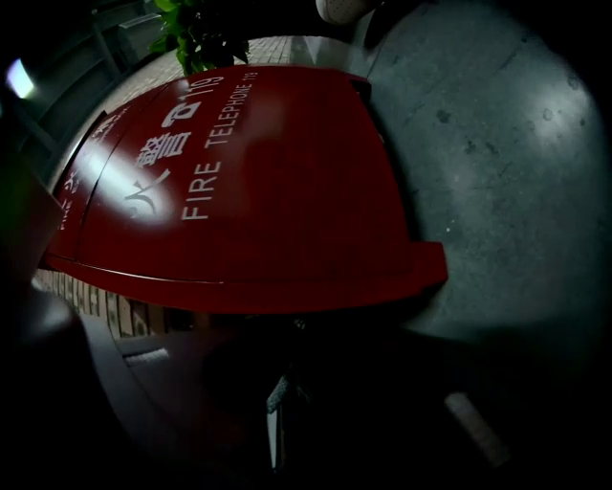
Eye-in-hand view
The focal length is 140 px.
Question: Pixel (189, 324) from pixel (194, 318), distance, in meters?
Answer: 0.020 meters

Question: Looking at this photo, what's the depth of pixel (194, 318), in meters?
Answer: 0.222 meters

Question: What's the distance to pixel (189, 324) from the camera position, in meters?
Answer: 0.217 meters

